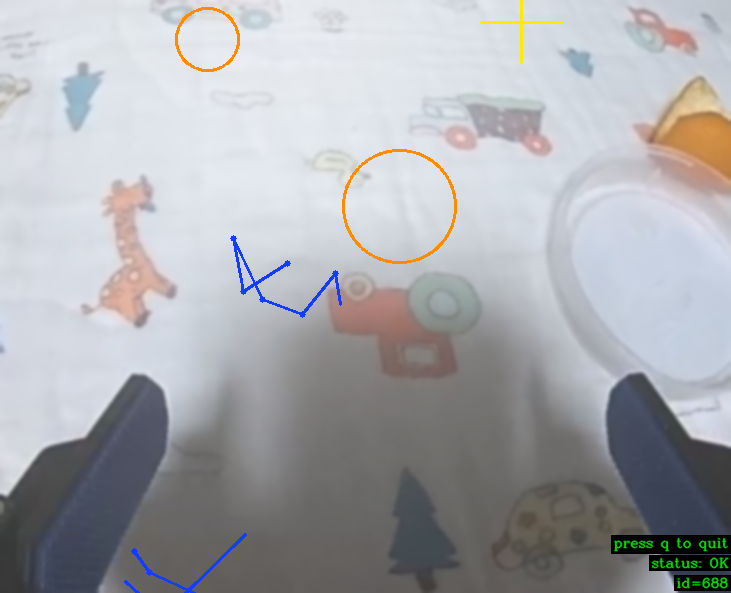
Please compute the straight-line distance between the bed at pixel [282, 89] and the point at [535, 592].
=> They're about 18.5 cm apart.
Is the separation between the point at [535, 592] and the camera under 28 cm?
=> yes
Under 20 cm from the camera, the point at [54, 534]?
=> yes
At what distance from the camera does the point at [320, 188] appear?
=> I'd estimate 20.3 cm.
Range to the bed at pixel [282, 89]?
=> The bed at pixel [282, 89] sits about 22.0 cm away.
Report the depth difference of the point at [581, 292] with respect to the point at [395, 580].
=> Estimated 4.7 cm.
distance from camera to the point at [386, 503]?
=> Around 16.0 cm.
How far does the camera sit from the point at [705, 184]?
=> Its depth is about 22.1 cm.
